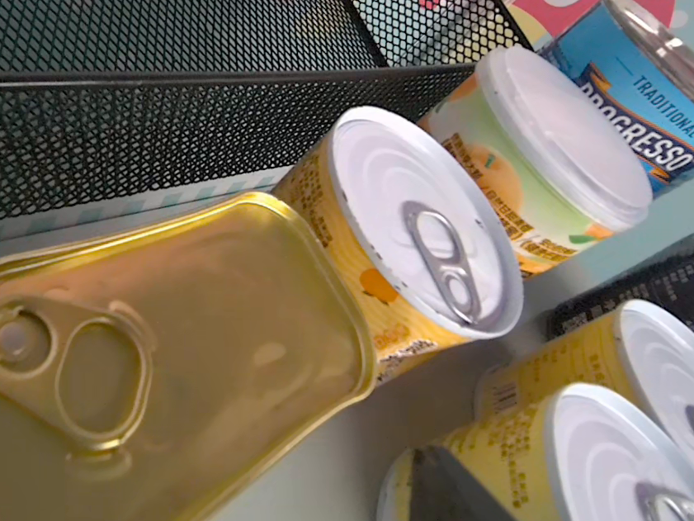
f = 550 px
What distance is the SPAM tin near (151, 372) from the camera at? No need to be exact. About 4in.
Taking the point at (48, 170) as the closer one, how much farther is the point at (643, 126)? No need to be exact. About 5in.
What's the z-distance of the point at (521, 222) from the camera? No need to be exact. About 9in.
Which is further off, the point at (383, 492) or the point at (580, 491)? The point at (383, 492).
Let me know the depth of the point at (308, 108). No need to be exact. About 8in.
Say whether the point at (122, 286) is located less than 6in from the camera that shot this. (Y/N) Y.
